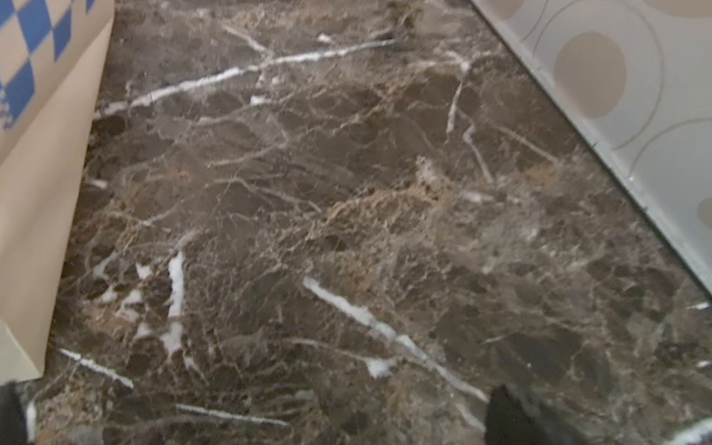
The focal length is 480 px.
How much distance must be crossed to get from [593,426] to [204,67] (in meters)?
0.234

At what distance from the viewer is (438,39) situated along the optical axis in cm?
32.4

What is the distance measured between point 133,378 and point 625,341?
200 millimetres

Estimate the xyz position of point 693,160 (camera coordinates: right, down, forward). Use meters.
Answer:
(0.193, -0.038, 0.327)

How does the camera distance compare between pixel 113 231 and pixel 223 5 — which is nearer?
pixel 113 231

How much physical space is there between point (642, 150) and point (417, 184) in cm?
18.4

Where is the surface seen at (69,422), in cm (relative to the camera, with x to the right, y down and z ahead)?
(-9.7, 6.3, 15.6)

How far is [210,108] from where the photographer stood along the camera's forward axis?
24.3 cm

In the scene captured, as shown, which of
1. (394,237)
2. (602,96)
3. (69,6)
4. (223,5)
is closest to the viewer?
(69,6)

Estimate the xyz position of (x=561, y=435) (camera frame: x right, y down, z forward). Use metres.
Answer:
(0.031, 0.031, 0.092)

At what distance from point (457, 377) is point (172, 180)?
143 millimetres

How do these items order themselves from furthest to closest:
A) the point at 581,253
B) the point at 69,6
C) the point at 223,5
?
1. the point at 223,5
2. the point at 581,253
3. the point at 69,6

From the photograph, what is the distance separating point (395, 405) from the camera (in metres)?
0.193

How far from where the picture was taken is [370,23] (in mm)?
317

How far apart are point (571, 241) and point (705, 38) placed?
0.490 ft

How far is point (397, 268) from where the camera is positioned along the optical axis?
8.79 inches

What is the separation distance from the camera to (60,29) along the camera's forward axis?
121 millimetres

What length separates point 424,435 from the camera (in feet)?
0.629

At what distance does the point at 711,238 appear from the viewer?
1.074 ft

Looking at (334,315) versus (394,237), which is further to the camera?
(394,237)

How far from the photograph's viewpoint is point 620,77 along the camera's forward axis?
353 millimetres

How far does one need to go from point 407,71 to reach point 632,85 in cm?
15.4

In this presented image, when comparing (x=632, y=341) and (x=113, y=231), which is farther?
(x=632, y=341)
